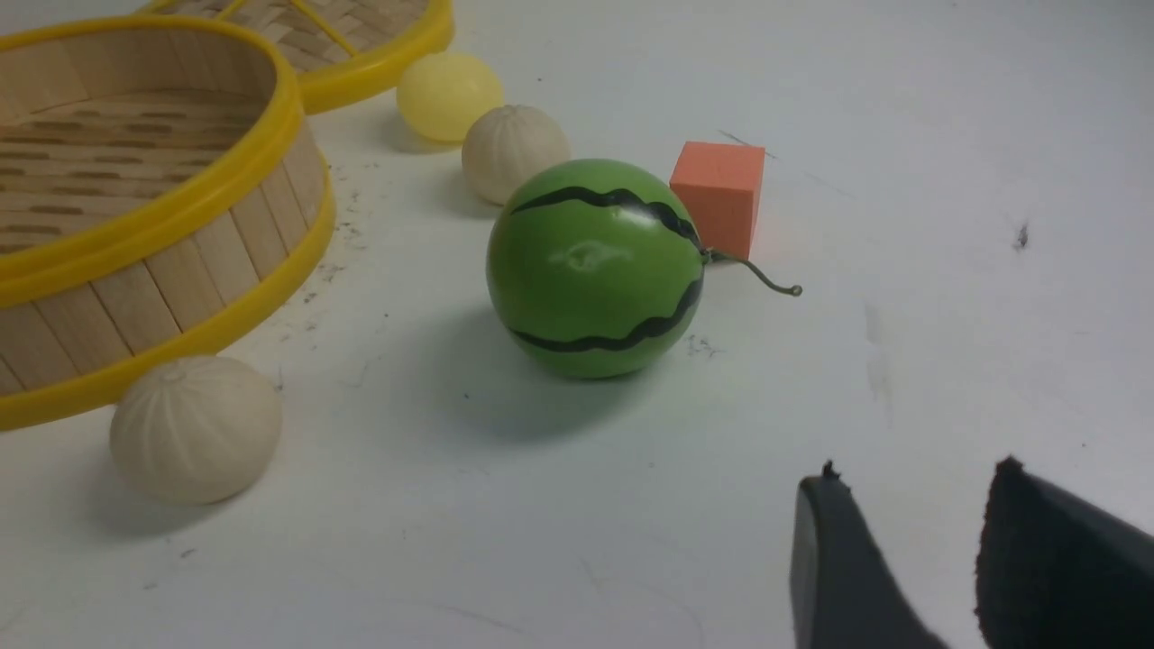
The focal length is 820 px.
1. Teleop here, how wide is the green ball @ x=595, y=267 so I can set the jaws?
7 cm wide.
